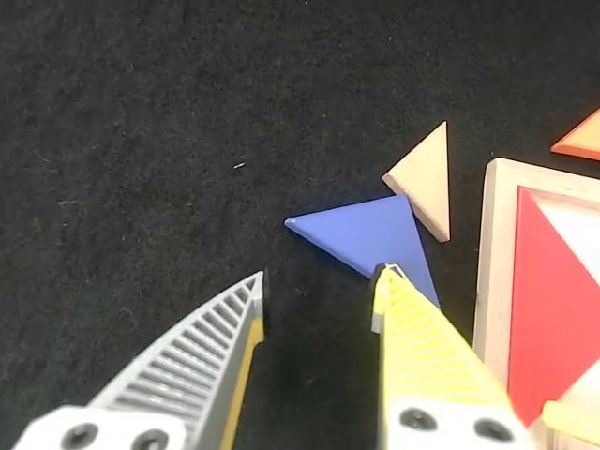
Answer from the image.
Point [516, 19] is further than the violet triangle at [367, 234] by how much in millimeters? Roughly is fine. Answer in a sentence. The depth offset of point [516, 19] relative to the violet triangle at [367, 234] is 41 mm.
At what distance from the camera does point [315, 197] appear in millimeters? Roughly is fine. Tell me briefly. Point [315, 197] is at a depth of 165 mm.
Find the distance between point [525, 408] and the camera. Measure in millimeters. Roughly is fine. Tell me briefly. The scene depth at point [525, 408] is 152 mm.
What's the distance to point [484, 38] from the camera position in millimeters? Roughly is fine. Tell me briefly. Measured from the camera, point [484, 38] is 193 mm away.
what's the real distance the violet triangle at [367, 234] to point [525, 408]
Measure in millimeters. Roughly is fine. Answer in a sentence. The estimated distance from point [525, 408] to the violet triangle at [367, 234] is 83 mm.
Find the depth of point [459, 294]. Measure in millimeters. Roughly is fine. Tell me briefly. The distance from the camera to point [459, 294] is 166 mm.
